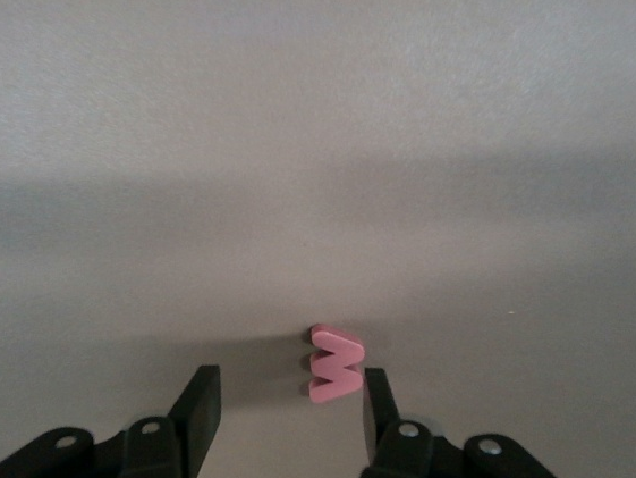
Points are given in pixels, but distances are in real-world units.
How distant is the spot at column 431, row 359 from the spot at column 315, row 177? 4.0 inches
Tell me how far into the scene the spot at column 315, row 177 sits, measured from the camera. 7.4 inches
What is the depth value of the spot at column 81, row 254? 7.4 inches
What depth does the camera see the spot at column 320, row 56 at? 7.0 inches
